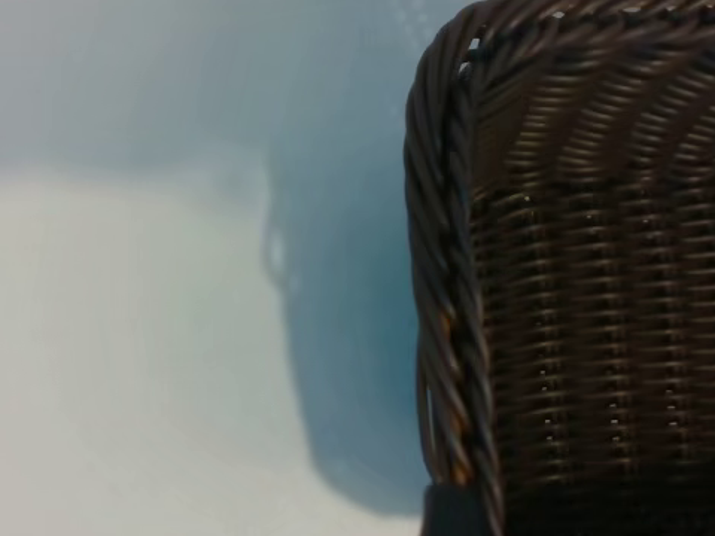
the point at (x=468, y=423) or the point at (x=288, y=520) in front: The point at (x=468, y=423)
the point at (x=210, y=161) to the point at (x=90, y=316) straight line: 103 millimeters
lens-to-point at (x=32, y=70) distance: 407 millimeters
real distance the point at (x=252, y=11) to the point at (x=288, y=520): 280 millimeters
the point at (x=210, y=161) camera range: 420 millimeters
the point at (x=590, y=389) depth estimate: 421 millimeters
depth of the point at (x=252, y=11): 434 millimeters
